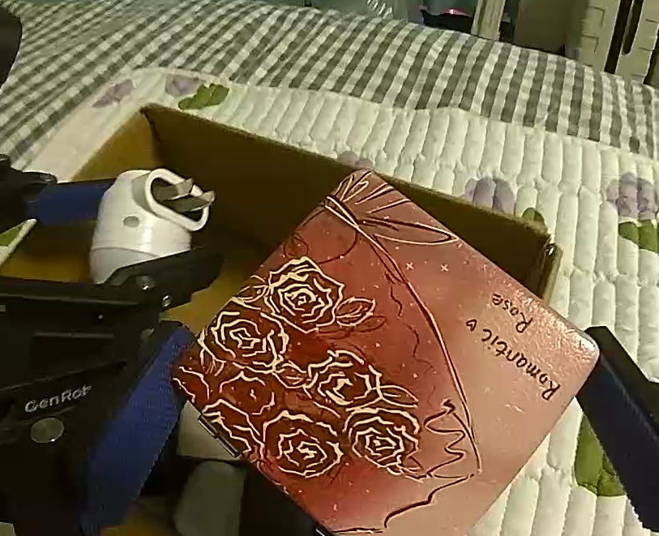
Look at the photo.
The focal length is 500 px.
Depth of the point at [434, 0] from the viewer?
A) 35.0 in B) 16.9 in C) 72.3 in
C
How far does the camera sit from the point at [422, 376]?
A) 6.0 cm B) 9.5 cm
B
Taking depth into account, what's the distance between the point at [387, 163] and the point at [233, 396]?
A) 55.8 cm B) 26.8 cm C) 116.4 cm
B
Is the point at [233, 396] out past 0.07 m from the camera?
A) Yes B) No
A
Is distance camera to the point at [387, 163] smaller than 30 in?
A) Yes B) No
A
